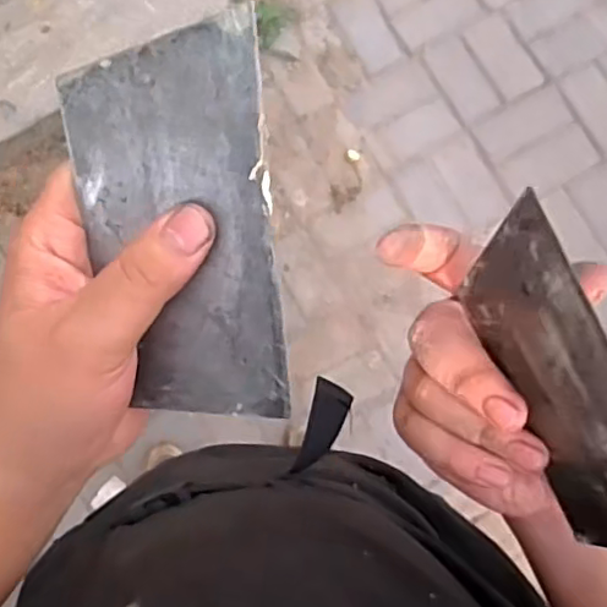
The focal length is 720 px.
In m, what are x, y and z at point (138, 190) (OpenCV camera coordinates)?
(-0.060, -0.040, 0.253)

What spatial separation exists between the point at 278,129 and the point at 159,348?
136.6 cm

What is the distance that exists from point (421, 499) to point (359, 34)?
1.288 meters

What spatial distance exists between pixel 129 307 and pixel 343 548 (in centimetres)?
19.5

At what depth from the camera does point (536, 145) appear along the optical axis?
158.1 cm

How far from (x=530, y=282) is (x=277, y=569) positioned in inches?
7.00

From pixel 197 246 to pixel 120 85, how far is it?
60mm

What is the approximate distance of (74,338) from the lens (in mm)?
233

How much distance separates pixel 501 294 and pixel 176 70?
0.147 metres

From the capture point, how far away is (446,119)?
5.187 ft

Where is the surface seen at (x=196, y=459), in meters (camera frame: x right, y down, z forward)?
(-0.091, 0.130, 0.582)

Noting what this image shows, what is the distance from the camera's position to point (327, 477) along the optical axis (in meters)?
0.500

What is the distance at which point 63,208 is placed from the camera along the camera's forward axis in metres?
0.255

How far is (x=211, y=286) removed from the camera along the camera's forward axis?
0.258m

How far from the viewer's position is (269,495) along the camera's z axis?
0.408 meters

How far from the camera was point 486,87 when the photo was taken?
1.598 meters

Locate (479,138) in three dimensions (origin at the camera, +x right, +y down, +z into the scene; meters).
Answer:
(0.339, -0.329, 1.580)

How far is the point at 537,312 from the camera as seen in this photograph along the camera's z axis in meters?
0.274
